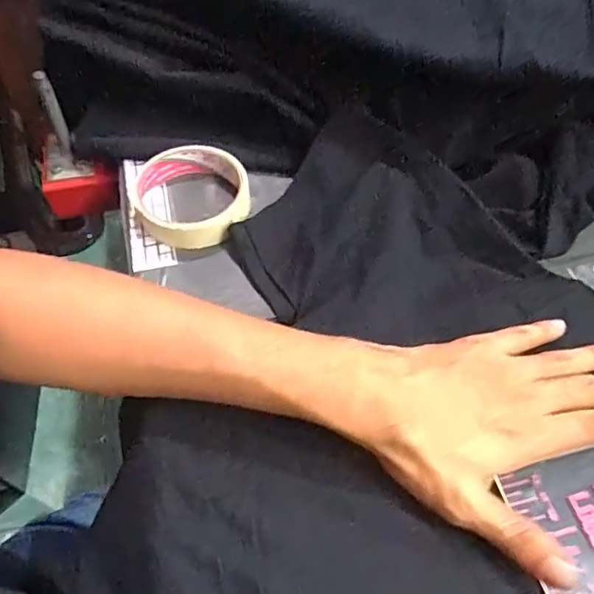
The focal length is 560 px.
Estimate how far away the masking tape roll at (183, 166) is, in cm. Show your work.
Opposite edges: (129, 198), (251, 198)
Real size ≈ 9.4 cm
Size in pixels = 251 − 129 = 122 px
Depth = focal length × real size / size in pixels = 560 × 9.4 / 122 = 43.1 cm
